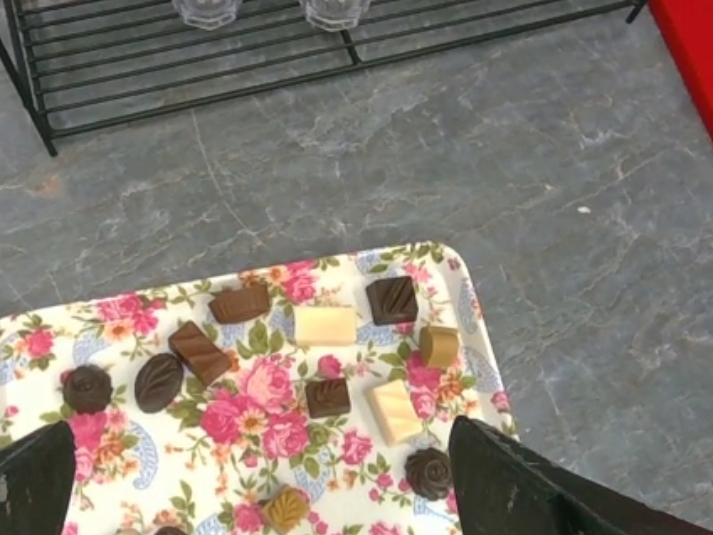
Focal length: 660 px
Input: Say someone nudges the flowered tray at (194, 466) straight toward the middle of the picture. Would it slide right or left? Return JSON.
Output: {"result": "right"}
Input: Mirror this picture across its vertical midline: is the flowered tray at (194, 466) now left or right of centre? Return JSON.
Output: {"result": "right"}
